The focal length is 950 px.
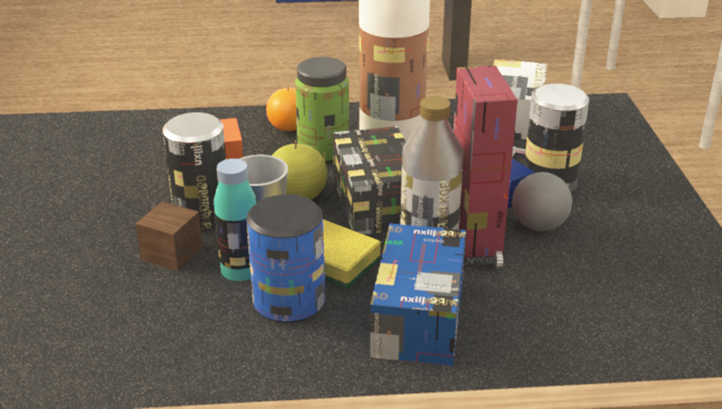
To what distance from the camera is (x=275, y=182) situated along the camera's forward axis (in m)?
1.011

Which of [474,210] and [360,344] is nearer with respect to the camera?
[360,344]

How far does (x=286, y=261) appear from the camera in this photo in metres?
0.903

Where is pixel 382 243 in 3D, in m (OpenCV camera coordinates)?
(0.024, 0.044, 1.065)

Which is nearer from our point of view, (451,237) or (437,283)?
(437,283)

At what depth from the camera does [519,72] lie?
1.306m

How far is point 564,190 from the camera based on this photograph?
105.3 centimetres

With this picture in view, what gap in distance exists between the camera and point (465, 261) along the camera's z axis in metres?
1.036

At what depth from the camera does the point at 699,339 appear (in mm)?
926

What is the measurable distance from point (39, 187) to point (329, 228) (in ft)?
1.264

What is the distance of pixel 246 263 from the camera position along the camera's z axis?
99.7 cm

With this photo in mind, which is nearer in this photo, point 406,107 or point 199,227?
point 199,227

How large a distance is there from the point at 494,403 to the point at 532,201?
1.645 ft

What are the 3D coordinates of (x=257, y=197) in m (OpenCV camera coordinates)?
(-0.111, -0.008, 1.013)

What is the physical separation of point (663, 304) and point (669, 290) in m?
0.026

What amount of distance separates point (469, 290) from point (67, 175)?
0.537m

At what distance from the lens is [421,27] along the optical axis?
1.175 meters
